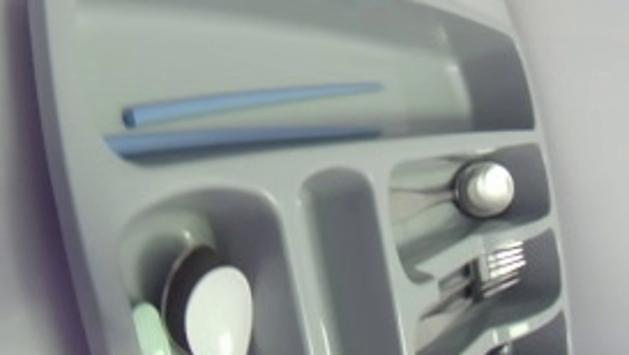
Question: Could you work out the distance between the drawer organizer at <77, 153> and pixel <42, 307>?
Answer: About 0.053 m

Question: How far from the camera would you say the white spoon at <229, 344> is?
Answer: About 0.176 m

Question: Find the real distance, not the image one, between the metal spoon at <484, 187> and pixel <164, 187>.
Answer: About 0.276 m

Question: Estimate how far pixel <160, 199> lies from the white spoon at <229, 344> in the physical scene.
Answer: About 0.063 m

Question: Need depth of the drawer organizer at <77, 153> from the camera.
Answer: About 0.129 m

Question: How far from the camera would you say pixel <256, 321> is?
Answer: About 0.183 m

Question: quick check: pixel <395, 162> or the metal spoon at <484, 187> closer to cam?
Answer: Pixel <395, 162>

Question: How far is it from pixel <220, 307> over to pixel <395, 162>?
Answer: About 0.097 m

